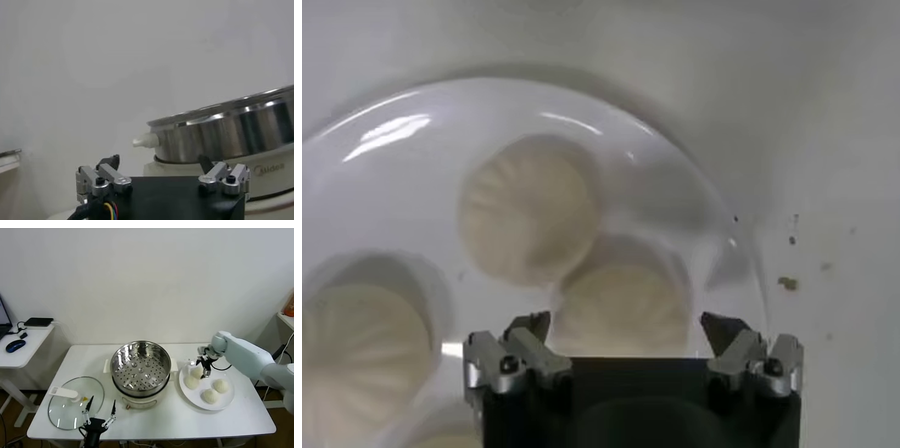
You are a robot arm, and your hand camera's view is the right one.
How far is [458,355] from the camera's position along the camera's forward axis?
0.237m

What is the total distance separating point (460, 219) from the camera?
0.241 meters

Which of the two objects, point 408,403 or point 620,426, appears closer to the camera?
point 620,426

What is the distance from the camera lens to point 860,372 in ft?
0.884

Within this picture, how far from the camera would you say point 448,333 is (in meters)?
0.238

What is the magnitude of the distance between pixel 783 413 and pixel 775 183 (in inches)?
6.90

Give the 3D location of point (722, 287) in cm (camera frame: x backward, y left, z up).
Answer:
(-25.1, -7.7, -4.1)

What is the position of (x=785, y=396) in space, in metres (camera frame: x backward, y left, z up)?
(-0.140, -0.066, -0.062)

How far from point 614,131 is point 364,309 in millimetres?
176

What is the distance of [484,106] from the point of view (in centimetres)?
23.3

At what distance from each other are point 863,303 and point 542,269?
0.223 m

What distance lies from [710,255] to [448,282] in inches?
6.36

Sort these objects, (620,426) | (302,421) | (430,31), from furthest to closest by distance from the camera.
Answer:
(430,31)
(302,421)
(620,426)

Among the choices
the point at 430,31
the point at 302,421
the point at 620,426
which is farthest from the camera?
the point at 430,31

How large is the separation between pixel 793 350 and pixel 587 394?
8.5 centimetres

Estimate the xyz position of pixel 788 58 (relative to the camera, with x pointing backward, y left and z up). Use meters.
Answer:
(-0.278, -0.132, 0.117)

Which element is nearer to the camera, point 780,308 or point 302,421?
point 302,421

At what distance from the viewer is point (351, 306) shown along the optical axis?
8.74 inches

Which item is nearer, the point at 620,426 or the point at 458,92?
the point at 620,426

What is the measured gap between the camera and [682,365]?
0.514ft

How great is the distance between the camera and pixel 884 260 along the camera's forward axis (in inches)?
10.91

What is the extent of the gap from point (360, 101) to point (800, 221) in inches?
11.58

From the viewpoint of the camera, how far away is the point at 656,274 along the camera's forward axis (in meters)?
0.253
